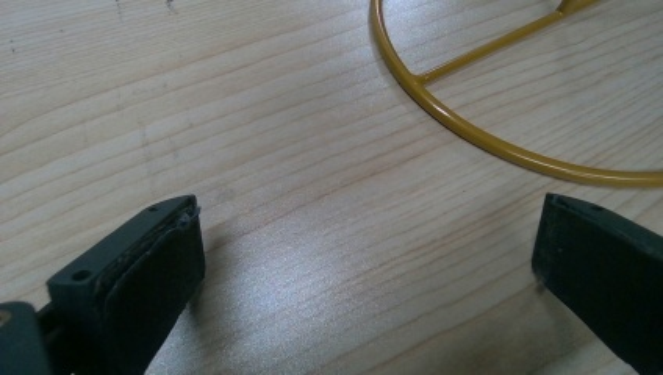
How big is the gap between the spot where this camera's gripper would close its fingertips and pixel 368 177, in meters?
0.021

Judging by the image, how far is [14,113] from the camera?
0.481ft

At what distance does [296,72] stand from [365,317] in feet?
0.352

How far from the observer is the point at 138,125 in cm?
14.3

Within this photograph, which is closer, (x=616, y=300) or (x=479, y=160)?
(x=616, y=300)

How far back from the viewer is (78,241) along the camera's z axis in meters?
0.122

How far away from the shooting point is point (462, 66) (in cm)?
15.1

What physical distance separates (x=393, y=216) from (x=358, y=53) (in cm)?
8.1

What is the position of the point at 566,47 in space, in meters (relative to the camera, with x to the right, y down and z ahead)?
(0.109, -0.065, 0.156)

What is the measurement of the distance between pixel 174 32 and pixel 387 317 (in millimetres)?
163

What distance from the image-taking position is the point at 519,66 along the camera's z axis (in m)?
0.151

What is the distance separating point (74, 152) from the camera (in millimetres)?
138

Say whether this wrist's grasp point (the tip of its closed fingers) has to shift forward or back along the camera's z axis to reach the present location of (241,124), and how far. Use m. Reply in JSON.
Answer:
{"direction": "forward", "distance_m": 0.029}

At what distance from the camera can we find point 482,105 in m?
0.142

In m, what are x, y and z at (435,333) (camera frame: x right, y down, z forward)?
(0.033, 0.046, 0.108)

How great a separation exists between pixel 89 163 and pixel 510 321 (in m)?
0.166

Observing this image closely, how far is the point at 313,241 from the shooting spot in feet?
0.396

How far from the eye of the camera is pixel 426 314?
11.0 centimetres

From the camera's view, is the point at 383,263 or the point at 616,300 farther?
the point at 383,263

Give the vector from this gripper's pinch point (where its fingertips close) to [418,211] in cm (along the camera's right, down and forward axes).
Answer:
(2.2, 0.1, 1.0)

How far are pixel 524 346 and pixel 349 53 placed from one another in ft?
0.439

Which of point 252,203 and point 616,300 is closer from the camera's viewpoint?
point 616,300

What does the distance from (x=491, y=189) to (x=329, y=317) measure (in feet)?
0.245

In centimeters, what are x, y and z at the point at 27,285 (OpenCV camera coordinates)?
(-10.5, 3.4, 11.6)

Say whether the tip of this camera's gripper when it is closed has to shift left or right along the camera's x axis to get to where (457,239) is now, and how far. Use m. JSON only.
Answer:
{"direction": "right", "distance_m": 0.035}
